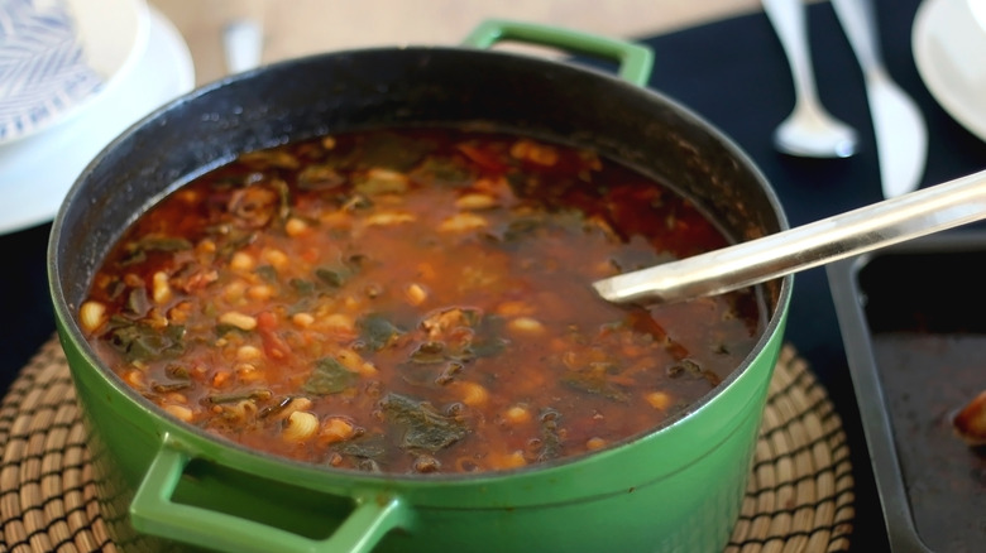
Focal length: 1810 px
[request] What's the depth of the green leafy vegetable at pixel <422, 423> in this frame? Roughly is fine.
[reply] ~62 cm
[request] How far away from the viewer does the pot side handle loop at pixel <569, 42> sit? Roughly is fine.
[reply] ~75 cm
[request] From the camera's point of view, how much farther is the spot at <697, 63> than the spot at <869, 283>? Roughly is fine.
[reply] ~16 cm
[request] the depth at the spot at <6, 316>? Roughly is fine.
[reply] ~76 cm
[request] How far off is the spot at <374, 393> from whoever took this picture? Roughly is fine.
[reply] ~64 cm
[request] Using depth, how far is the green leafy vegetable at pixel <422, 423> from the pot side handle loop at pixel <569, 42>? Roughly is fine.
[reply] ~20 cm
